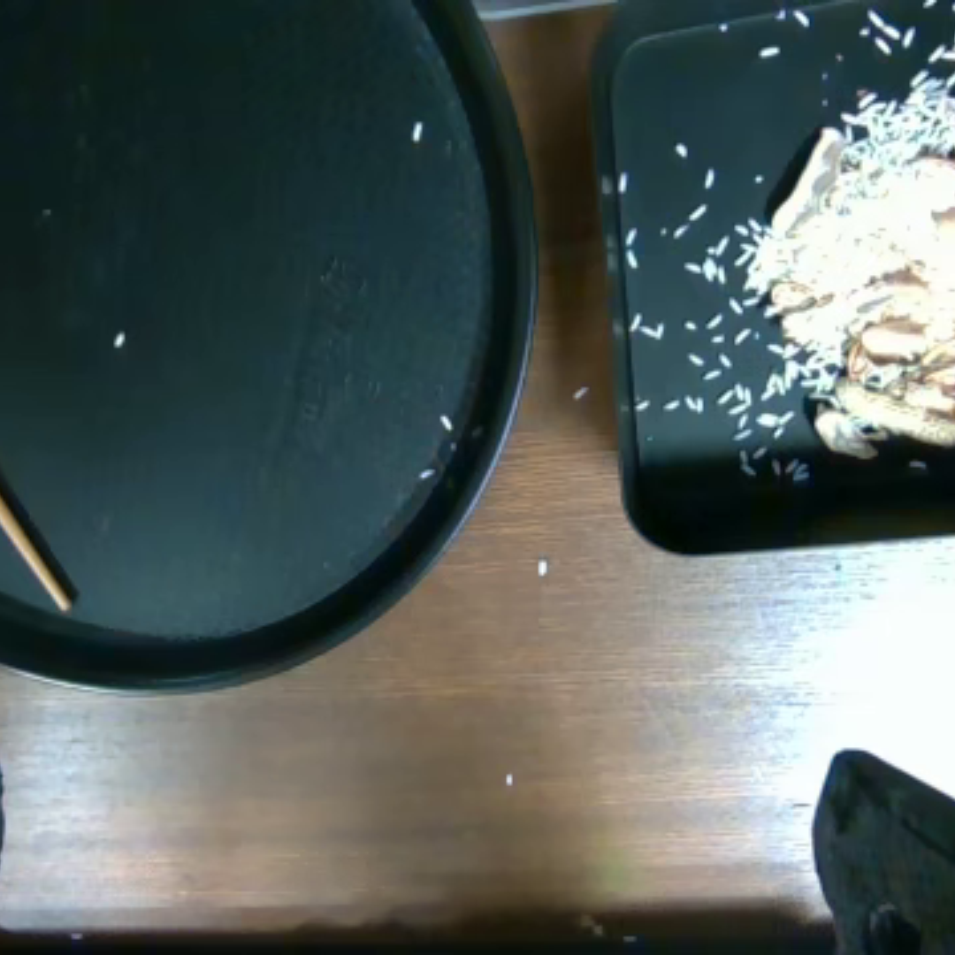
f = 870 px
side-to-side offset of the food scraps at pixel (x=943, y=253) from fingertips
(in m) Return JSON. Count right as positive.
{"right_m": 0.184}

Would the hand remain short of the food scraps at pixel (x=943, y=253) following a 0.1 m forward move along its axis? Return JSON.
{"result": true}

